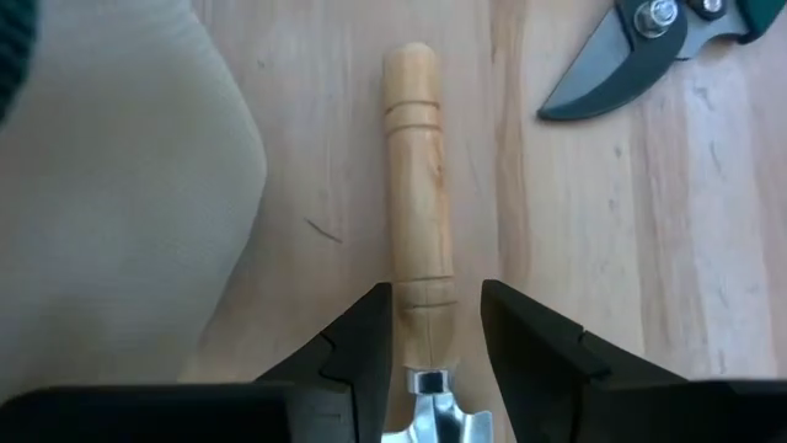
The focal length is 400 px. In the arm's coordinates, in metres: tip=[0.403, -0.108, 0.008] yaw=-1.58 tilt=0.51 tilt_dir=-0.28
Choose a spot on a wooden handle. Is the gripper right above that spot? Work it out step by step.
Wooden handle: at (424, 294)
Going straight down, the gripper lands at: (433, 295)
Gap right in the image ~ -0.003 m
Gap up in the image ~ 0.001 m
Image right, in the arm's axes = (cos(yaw), sin(yaw)) = (cos(-1.58), sin(-1.58)) = (-0.009, -1.000)
Image up, in the arm's axes = (-sin(yaw), cos(yaw)) = (1.000, -0.009)
Move = gap right * image right + gap up * image up = -0.003 * (-0.009, -1.000) + 0.001 * (1.000, -0.009) = (0.001, 0.003) m
Target = tip + move = (0.403, -0.108) + (0.001, 0.003) = (0.404, -0.105) m
Distance to move = sqrt(0.001**2 + 0.003**2) = 0.003 m
Lined up (within 0.02 m)? 0.003 < 0.02, so yes
